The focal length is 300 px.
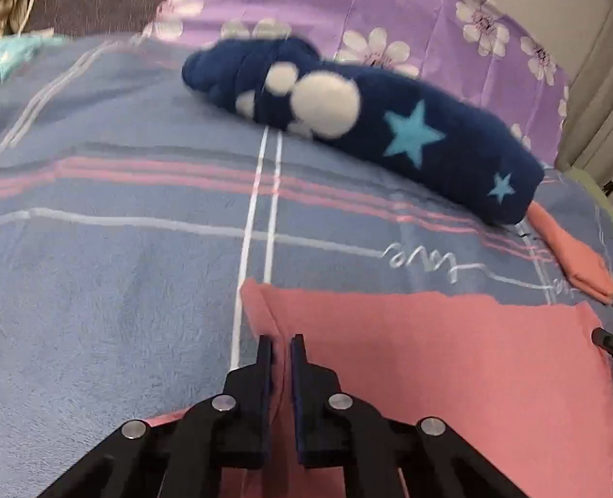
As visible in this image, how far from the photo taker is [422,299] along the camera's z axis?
0.17 m

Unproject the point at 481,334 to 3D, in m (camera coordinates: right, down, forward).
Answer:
(0.118, 0.055, 0.170)

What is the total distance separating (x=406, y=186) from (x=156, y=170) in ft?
0.68

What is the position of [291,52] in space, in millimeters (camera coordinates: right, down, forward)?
(-11, -186, 238)

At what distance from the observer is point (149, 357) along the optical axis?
0.368 feet

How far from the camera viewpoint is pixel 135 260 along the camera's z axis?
5.47 inches

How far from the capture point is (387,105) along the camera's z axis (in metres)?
0.23

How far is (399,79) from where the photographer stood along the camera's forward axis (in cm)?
23.1

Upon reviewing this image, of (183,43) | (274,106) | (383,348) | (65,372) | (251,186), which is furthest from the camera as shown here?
(183,43)

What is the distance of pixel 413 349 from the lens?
150 mm

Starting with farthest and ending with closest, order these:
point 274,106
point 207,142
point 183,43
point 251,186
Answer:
point 183,43
point 274,106
point 207,142
point 251,186

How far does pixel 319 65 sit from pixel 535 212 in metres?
0.39

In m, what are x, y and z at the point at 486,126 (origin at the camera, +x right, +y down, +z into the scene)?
(0.163, -0.112, 0.218)

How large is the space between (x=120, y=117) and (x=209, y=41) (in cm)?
51.7

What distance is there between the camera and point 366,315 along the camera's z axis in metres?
0.16

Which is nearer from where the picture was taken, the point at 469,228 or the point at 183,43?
the point at 469,228

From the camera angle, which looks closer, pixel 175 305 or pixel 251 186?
pixel 175 305

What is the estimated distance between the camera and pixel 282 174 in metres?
0.21

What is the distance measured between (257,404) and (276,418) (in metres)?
0.04

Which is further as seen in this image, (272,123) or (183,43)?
(183,43)

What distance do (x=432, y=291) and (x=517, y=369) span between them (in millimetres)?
90

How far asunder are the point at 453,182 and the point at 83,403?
0.30 meters

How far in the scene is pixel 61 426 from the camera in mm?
78
